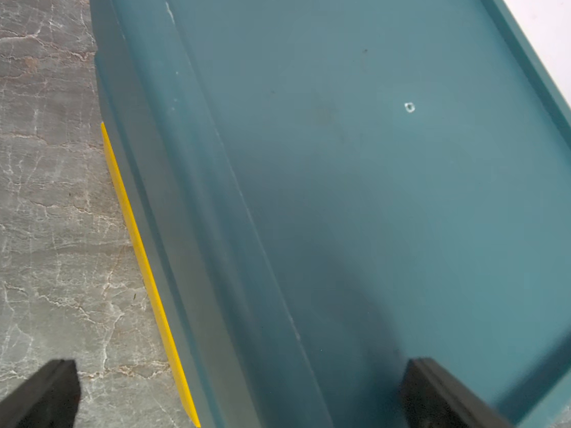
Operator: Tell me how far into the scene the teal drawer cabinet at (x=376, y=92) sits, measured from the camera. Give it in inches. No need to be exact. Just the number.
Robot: 5
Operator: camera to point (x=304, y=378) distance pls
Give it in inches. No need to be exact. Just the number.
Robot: 3
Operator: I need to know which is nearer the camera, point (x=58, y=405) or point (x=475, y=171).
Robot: point (x=58, y=405)
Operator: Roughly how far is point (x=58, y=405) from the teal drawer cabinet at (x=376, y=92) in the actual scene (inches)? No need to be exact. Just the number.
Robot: 5
